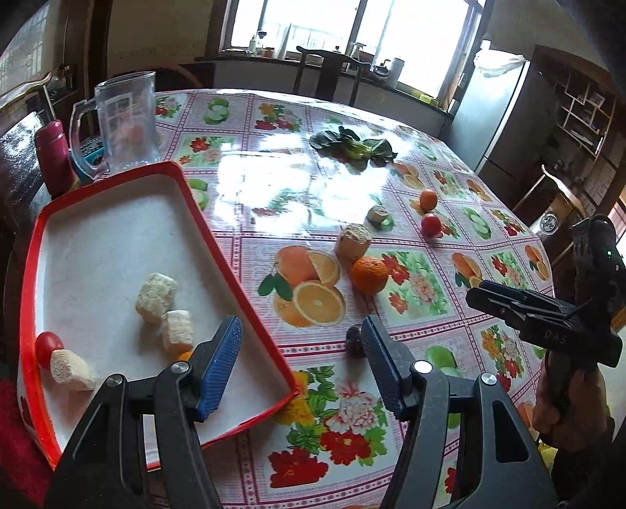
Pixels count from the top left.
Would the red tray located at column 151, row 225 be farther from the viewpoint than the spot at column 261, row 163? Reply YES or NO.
NO.
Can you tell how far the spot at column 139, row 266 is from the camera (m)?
It's 0.190 meters away.
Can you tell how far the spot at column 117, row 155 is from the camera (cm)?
Close to 22.2 centimeters.
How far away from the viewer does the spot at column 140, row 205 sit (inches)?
Approximately 9.3 inches.
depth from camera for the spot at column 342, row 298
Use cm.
That's 22.0 centimeters.
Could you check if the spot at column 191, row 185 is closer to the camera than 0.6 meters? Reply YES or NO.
YES.
